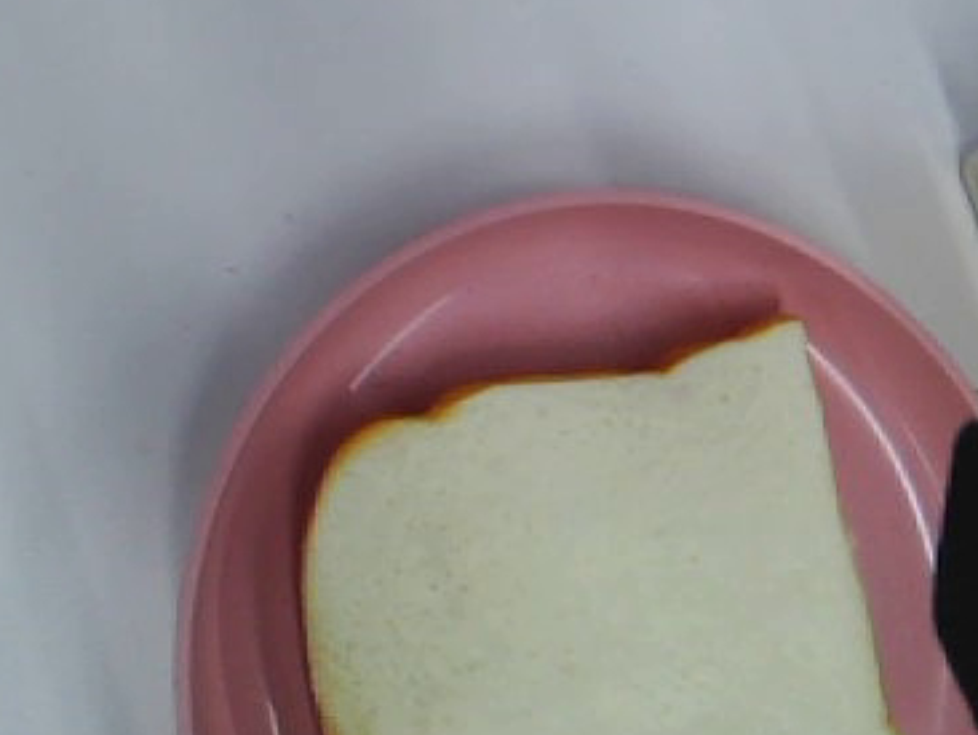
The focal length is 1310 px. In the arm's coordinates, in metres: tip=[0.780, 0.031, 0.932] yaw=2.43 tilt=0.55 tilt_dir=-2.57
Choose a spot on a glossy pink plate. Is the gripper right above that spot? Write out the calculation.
Glossy pink plate: pixel (615, 276)
Going straight down, the gripper lands at: (280, 440)
Gap right in the image ≈ 0.085 m
Gap up in the image ≈ 0.041 m
Image right, in the arm's axes = (cos(yaw), sin(yaw)) = (cos(2.43), sin(2.43)) = (-0.757, 0.653)
Image up, in the arm's axes = (-sin(yaw), cos(yaw)) = (-0.653, -0.757)
Move = gap right * image right + gap up * image up = 0.085 * (-0.757, 0.653) + 0.041 * (-0.653, -0.757) = (-0.091, 0.024) m
Goal = tip + move = (0.780, 0.031) + (-0.091, 0.024) = (0.689, 0.055) m
Distance to move = sqrt((-0.091)^2 + 0.024^2) = 0.094 m
Lined up (within 0.02 m)? 0.094 >= 0.02, so no
